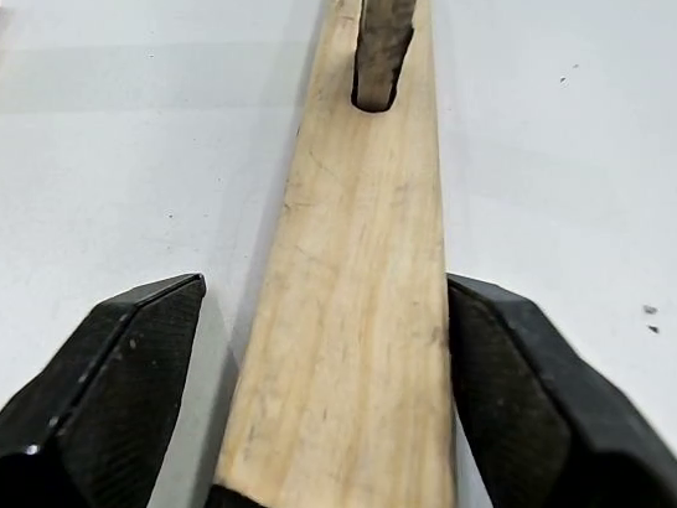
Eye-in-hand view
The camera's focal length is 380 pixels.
Q: Relative to the camera, is the surface at <282, 157> nearer than the surface at <553, 353>?
A: No.
Q: Looking at this photo, is the surface at <479, 118> or the surface at <155, 301> farther from where the picture was taken?
A: As for the surface at <479, 118> and the surface at <155, 301>, the farther away is the surface at <479, 118>.
Q: From the camera's point of view, which is nearer: the surface at <516, 114> or the surface at <418, 154>?
A: Looking at the surface at <516, 114> and the surface at <418, 154>, the camera sits closer to the surface at <418, 154>.
Q: I need the actual distance from the surface at <516, 114> to the surface at <479, 118>, not the on-screen one. Report lengths in centimetres.
A: The real-world distance between the surface at <516, 114> and the surface at <479, 118> is approximately 1.4 centimeters.
